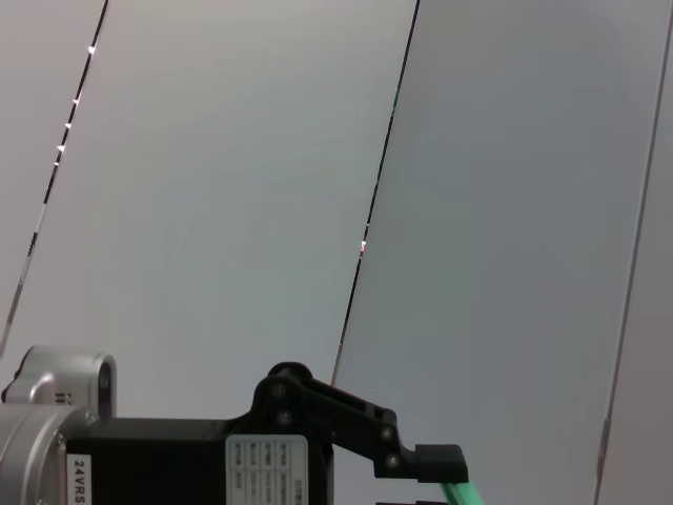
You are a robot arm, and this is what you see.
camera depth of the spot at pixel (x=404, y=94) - 921mm
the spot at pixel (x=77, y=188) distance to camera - 713mm
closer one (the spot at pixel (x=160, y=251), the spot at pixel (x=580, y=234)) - The spot at pixel (x=580, y=234)
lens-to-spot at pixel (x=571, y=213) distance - 640mm
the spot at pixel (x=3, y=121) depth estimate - 676mm
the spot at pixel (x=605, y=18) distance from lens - 674mm
